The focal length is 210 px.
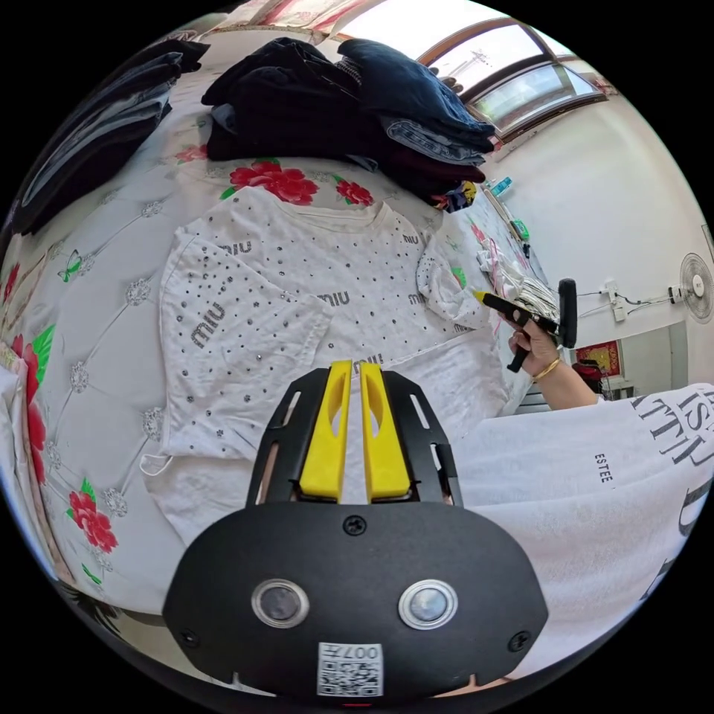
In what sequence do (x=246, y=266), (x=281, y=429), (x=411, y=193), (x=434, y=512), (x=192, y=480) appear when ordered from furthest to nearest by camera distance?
(x=411, y=193) > (x=246, y=266) > (x=192, y=480) > (x=281, y=429) > (x=434, y=512)

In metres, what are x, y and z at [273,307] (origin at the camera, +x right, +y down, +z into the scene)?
(-0.102, -0.067, 0.233)

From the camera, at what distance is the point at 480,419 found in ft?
1.258

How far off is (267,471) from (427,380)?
0.306 meters

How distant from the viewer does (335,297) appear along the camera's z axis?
0.920 ft

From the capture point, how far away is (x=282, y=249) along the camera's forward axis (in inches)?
9.94

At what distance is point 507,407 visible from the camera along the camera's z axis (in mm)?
501

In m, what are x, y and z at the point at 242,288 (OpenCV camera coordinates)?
(-0.138, -0.089, 0.215)

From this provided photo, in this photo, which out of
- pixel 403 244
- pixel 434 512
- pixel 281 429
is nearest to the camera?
pixel 434 512

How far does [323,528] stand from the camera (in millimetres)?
45

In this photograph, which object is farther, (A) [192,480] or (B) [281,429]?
(A) [192,480]

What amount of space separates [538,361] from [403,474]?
33.8cm

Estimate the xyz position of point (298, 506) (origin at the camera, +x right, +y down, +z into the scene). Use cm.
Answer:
(-1.7, 4.0, 5.0)

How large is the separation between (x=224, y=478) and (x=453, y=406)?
362mm

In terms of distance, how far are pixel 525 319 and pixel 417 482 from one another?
32.3cm

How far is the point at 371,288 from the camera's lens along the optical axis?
0.315 metres

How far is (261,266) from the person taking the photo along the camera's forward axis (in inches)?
9.16

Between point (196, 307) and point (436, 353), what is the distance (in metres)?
0.362

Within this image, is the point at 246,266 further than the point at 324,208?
No

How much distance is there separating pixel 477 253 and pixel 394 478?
30.26 inches

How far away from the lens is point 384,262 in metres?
0.341

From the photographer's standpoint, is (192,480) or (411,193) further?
(411,193)

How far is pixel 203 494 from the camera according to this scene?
0.159m
